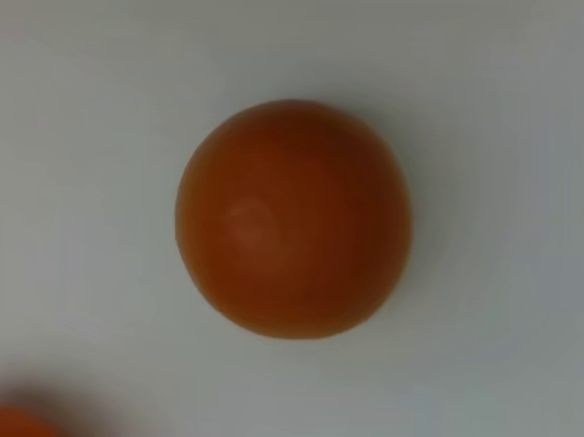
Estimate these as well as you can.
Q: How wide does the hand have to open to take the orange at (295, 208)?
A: 65 mm
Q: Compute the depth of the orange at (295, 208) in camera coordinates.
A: 230 mm
